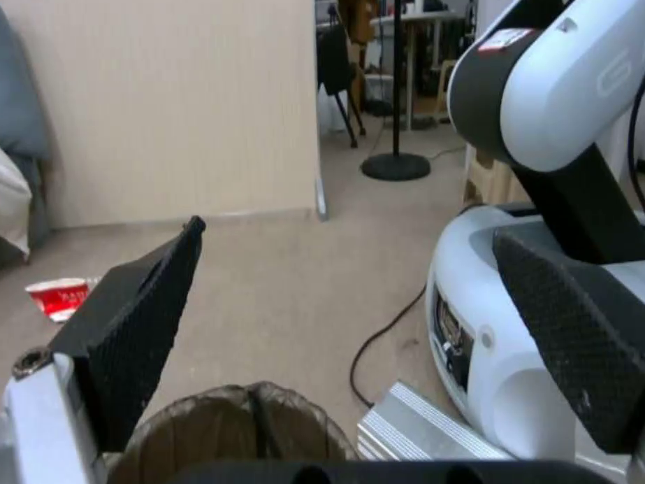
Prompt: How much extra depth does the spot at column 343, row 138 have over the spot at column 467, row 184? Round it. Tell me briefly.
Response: Around 119 cm, I think.

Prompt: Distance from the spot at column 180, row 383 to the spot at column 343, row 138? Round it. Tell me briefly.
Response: Estimated: 215 cm.

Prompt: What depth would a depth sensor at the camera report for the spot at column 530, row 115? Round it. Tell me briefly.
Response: I'd say 44 cm.

